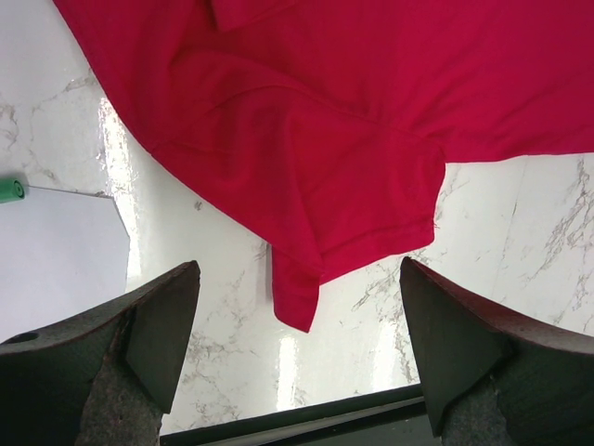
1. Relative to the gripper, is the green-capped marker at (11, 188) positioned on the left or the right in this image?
left
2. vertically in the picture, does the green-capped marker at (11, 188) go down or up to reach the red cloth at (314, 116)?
up
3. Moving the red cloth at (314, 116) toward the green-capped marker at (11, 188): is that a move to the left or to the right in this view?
left
